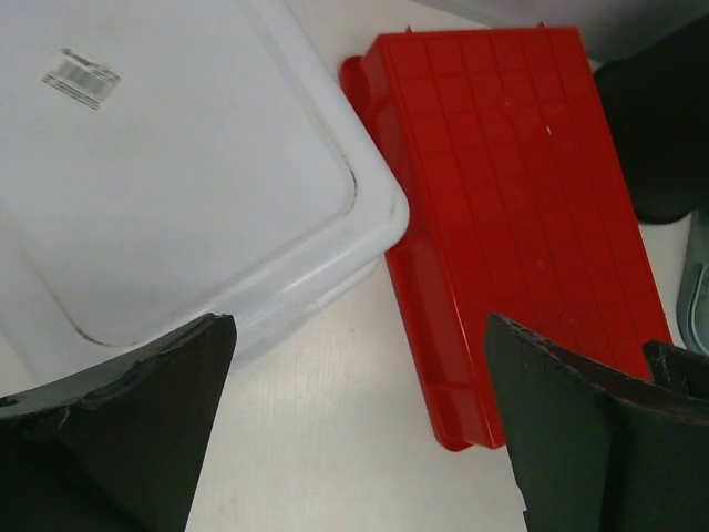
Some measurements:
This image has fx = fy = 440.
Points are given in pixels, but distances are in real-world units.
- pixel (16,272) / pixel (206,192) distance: 111 millimeters
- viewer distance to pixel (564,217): 448 millimeters
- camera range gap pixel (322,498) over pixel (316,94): 108 millimeters
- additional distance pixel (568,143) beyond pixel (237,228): 189 millimeters
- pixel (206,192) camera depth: 270 millimeters
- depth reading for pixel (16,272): 235 millimeters
